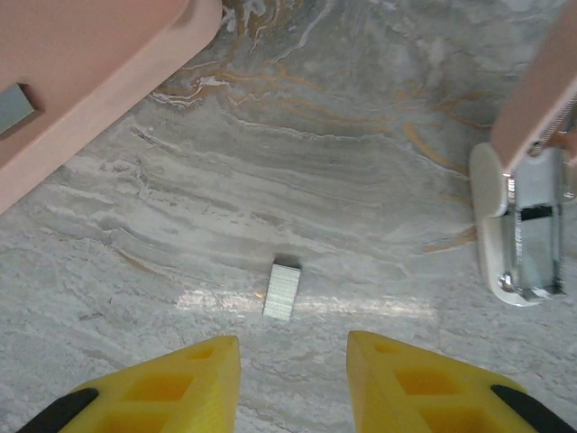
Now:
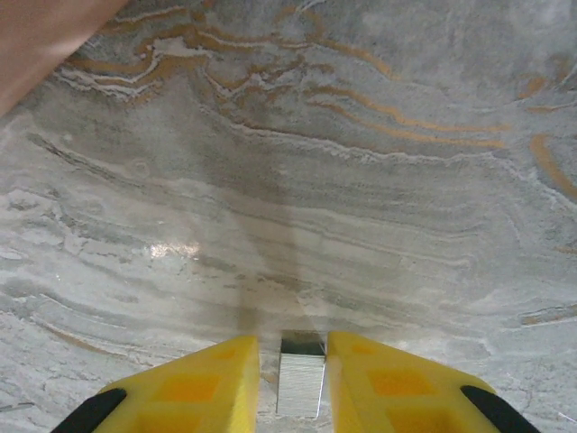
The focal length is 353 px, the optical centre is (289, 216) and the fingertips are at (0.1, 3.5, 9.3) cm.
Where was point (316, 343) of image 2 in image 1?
[289, 265]
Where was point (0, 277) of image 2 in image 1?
[99, 216]
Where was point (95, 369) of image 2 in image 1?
[145, 286]
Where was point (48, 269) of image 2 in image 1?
[127, 210]
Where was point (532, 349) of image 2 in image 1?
[434, 272]
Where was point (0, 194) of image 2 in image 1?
[109, 162]
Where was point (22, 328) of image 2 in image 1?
[105, 253]
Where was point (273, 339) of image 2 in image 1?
[261, 262]
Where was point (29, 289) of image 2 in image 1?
[114, 224]
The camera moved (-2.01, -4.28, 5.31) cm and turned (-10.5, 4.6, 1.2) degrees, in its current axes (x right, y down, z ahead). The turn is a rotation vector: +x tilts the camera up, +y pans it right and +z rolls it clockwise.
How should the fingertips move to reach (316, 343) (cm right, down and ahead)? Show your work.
Match in image 1: (289, 265)
Lens distortion: small
Corrected for the turn = (289, 265) rotated by (10.5, -4.6, -1.2) degrees = (261, 200)
Shift in y = 200 - 343 = -143 px
Pixels from centre = 200 - 216 = -16 px
Depth = (focal length * move down - pixels from centre * move ahead) / shift = (353 * (-4.28) - (-16) * 5.31) / (-143) = (-1510.84 - (-84.96)) / (-143) = -1425.88 / (-143) = 10.0 cm
Right of the camera = (x - centre x) * depth / focal length = (316 - 289) * 10.0 / 353 = 0.8 cm
Down from the camera = (y - centre y) * depth / focal length = (343 - 216) * 10.0 / 353 = 3.6 cm
Offset = (right, down, depth) - fingertips = (0.8, 3.6, 10.0) - (0.1, 3.5, 9.3) = (0.7, 0.1, 0.7) cm
Is that point where the fingertips would close? maybe
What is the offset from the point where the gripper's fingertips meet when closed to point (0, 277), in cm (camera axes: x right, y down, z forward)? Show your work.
Match in image 1: (99, 216)
Lens distortion: small
Corrected for the turn = (99, 216) rotated by (10.5, -4.6, -1.2) degrees = (56, 154)
Shift in y = 154 - 277 = -123 px
Pixels from centre = 154 - 216 = -62 px
Depth = (focal length * move down - pixels from centre * move ahead) / shift = (353 * (-4.28) - (-62) * 5.31) / (-123) = (-1510.84 - (-329.22)) / (-123) = -1181.62 / (-123) = 9.6 cm
Right of the camera ~ -8.0 cm
Down from the camera ~ 1.7 cm
Offset = (right, down, depth) - fingertips = (-8.0, 1.7, 9.6) - (0.1, 3.5, 9.3) = (-8.1, -1.8, 0.3) cm
Is that point where the fingertips would close? no
